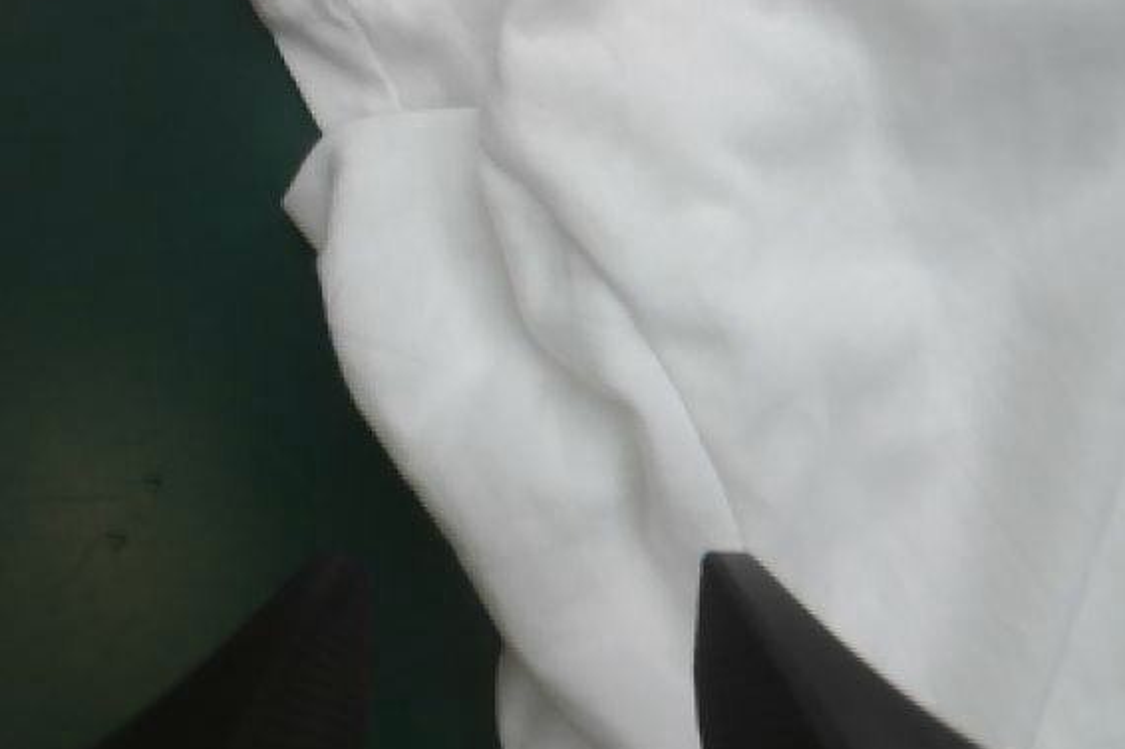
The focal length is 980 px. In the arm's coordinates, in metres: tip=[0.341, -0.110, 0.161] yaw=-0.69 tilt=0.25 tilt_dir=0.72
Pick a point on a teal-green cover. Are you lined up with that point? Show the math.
Teal-green cover: at (84, 334)
Going straight down, the gripper lands at: (519, 457)
Error right in the image: about -0.092 m
Error up in the image: about 0.030 m
Image right, in the arm's axes = (cos(yaw), sin(yaw)) = (cos(-0.69), sin(-0.69)) = (0.771, -0.637)
Image up, in the arm's axes = (-sin(yaw), cos(yaw)) = (0.637, 0.771)
Move = error right * image right + error up * image up = -0.092 * (0.771, -0.637) + 0.030 * (0.637, 0.771) = (-0.052, 0.082) m
New position = tip + move = (0.341, -0.110) + (-0.052, 0.082) = (0.289, -0.028) m
Distance to move = sqrt((-0.052)^2 + 0.082^2) = 0.097 m
Lined up (within 0.02 m)? 0.097 >= 0.02, so no
